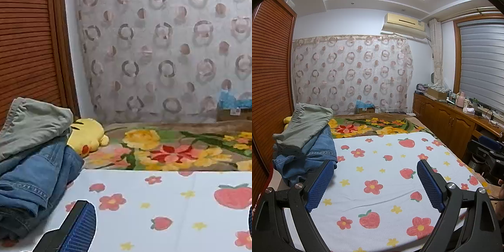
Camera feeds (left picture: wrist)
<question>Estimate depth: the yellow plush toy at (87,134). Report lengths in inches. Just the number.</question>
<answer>51.8</answer>
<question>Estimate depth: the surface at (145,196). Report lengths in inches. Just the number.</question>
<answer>19.3</answer>
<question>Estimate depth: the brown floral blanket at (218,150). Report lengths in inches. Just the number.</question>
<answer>48.0</answer>
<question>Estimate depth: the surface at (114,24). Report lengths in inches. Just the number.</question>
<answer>86.1</answer>
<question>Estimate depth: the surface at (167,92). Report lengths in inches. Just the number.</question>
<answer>86.4</answer>
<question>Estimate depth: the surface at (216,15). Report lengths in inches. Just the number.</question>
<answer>73.3</answer>
